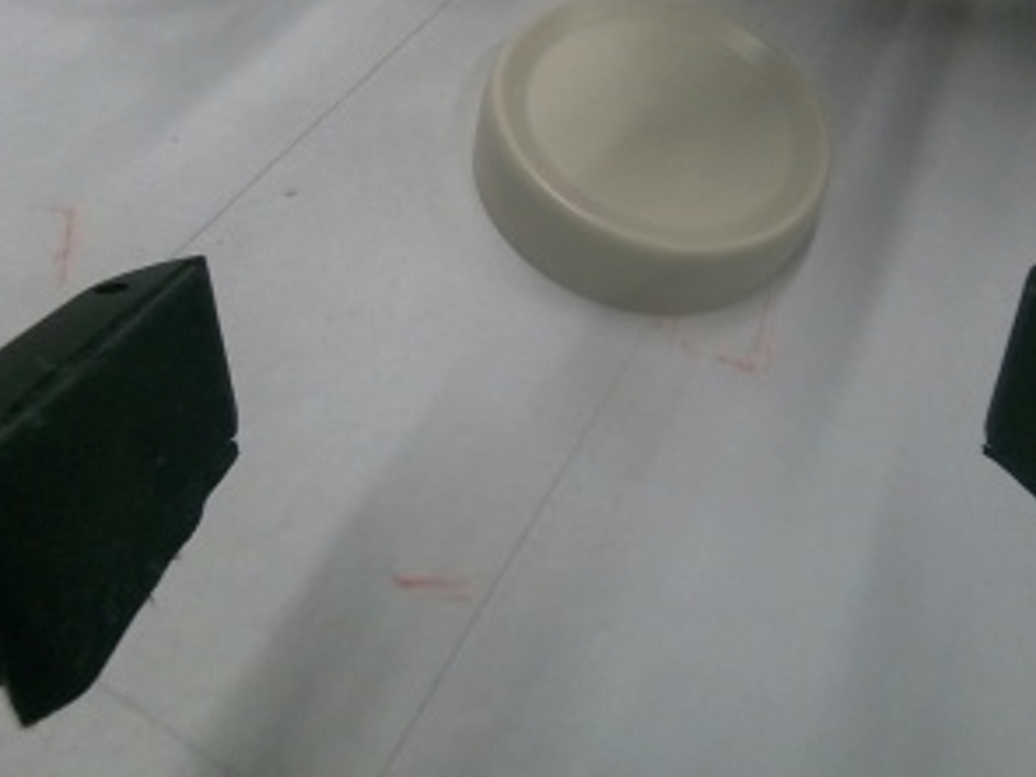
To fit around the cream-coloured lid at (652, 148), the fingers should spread eight centimetres.
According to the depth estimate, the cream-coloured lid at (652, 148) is seventeen centimetres from the camera.
